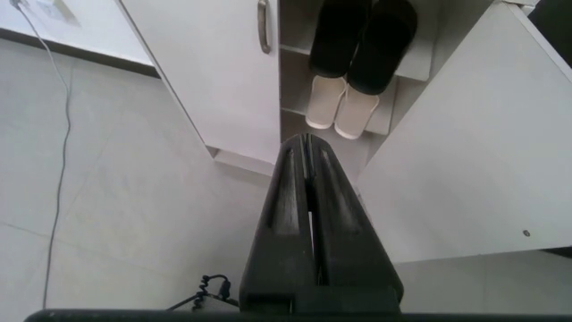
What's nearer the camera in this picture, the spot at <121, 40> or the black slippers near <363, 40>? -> The black slippers near <363, 40>.
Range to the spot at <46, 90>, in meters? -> About 1.399 meters.
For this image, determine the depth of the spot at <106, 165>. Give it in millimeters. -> About 1263 millimeters.
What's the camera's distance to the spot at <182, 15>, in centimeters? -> About 46.3 centimeters.
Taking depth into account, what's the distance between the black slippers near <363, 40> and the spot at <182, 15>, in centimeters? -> About 33.5 centimeters.
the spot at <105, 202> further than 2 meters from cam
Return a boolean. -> False
